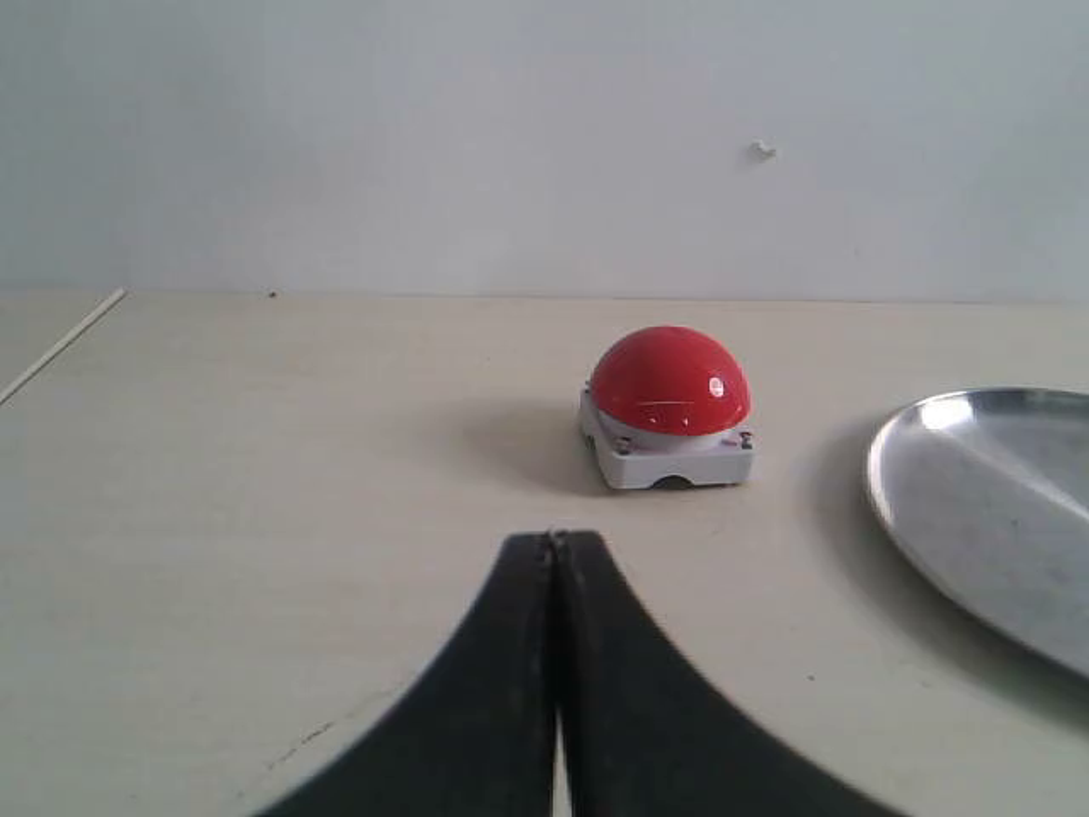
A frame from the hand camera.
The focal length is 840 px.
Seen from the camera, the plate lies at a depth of 45.3 cm.
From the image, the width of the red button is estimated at 10.0 cm.
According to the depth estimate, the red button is 45.6 cm from the camera.
